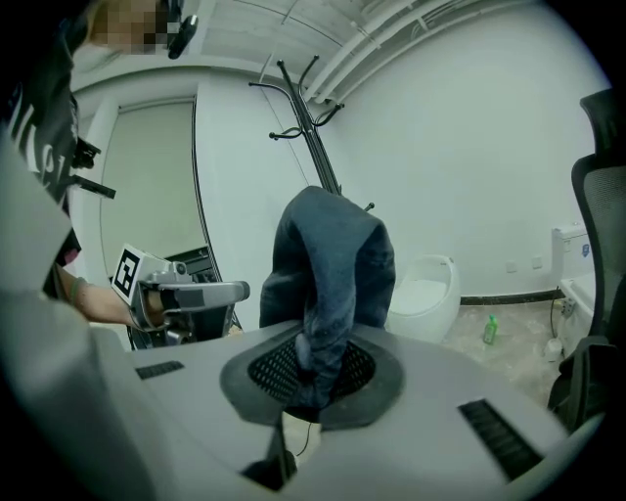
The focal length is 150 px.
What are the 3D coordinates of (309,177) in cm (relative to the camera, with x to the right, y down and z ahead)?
(-3.7, -61.1, 120.3)

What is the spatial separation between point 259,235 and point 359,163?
4.683 ft

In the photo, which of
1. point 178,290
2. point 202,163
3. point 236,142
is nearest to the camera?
point 178,290

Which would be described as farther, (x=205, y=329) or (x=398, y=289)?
(x=398, y=289)

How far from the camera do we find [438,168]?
95.9 centimetres

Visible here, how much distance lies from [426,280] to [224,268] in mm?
1423

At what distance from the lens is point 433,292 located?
83.3 centimetres

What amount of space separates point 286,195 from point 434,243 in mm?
1379

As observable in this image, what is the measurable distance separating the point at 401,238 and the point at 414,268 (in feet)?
1.394

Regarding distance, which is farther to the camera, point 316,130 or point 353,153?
point 353,153

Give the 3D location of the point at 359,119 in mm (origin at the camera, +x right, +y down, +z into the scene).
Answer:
(534, -1508, 1370)

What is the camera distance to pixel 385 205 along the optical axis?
146.6 centimetres

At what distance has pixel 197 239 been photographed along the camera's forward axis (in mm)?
871

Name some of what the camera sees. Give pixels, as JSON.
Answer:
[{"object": "blue cloth", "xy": [327, 259]}]

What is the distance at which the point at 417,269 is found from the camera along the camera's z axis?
1068mm

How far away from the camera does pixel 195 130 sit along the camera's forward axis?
71.1 centimetres

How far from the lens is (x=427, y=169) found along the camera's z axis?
40.63 inches

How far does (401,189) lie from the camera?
4.207ft
